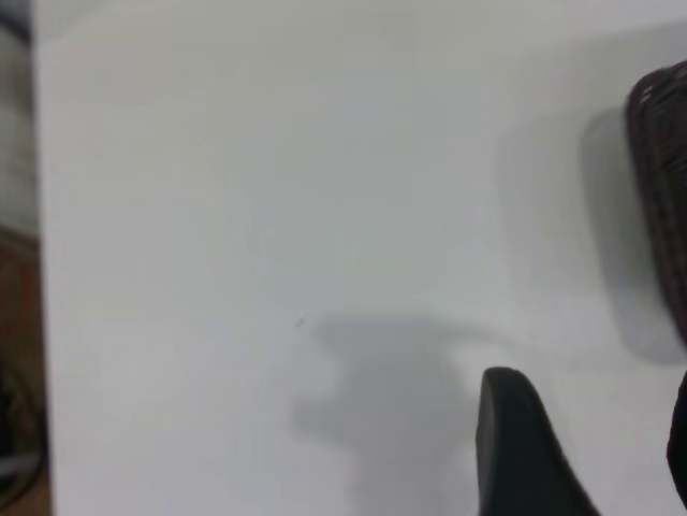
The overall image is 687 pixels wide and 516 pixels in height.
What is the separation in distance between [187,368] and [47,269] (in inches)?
5.97

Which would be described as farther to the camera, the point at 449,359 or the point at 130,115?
the point at 130,115

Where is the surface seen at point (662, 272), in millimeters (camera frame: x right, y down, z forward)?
(196, 4, 416)

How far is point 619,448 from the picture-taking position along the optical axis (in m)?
0.482

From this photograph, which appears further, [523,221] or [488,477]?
[523,221]

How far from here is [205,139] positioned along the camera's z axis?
1.846ft

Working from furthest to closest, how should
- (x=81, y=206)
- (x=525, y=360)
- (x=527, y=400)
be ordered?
(x=81, y=206) > (x=525, y=360) > (x=527, y=400)

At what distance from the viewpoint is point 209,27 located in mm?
577

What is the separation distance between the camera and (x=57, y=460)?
1.775 feet

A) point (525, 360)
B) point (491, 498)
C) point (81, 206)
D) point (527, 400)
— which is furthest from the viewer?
point (81, 206)

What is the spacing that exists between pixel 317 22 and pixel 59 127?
24.3cm

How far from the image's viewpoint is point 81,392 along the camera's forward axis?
21.49 inches

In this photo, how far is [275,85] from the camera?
1.843 feet

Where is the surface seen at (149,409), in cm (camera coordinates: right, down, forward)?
(-16.3, 11.6, 53.6)

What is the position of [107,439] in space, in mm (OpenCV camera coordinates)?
(-197, 140, 537)

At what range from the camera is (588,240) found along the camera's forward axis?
50.9 centimetres

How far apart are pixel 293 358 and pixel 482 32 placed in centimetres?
30.8

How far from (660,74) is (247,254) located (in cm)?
32.6

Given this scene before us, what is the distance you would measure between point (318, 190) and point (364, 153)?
1.94 inches

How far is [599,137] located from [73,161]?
0.439 meters

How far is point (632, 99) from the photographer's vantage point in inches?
16.52

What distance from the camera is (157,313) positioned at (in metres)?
0.546

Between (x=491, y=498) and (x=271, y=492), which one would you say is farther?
(x=271, y=492)
